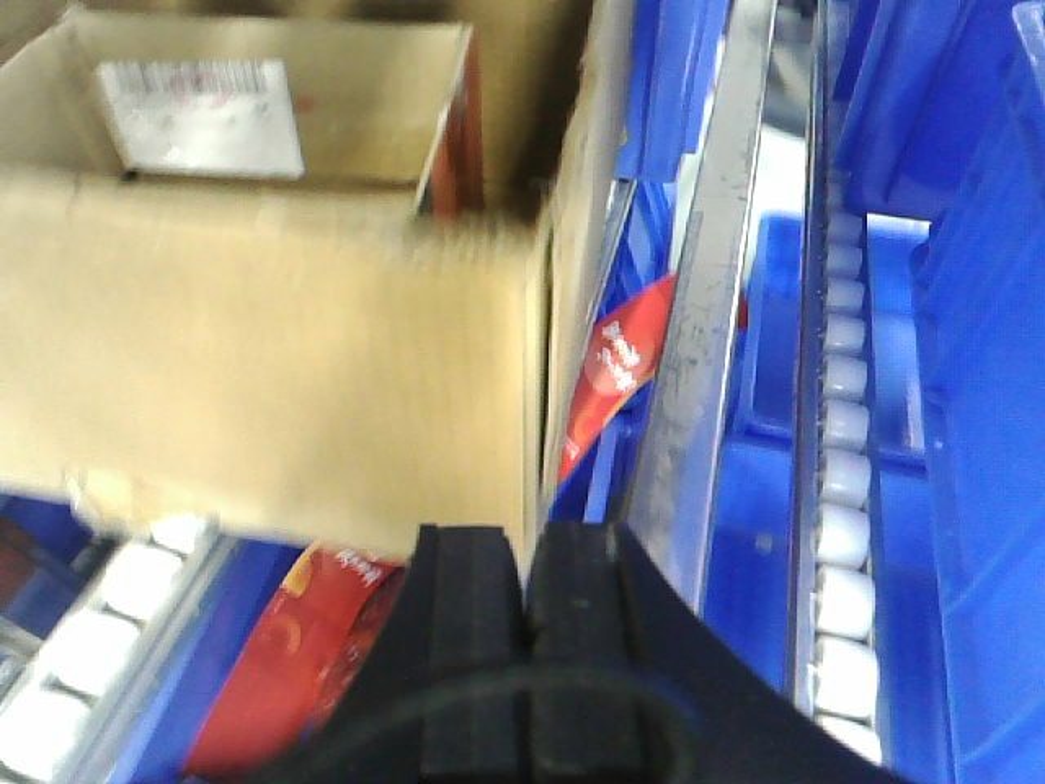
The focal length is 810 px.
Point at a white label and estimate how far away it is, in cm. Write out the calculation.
Location: (196, 115)
Endpoints: (106, 119), (294, 119)
Size in pixels = 294 - 106 = 188 px
Physical size ≈ 9.6 cm
Distance from the camera = focal length · physical size / size in pixels = 810 · 9.6 / 188 = 41.4 cm
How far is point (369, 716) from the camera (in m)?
0.076
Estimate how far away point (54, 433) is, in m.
0.326
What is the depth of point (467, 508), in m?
0.273
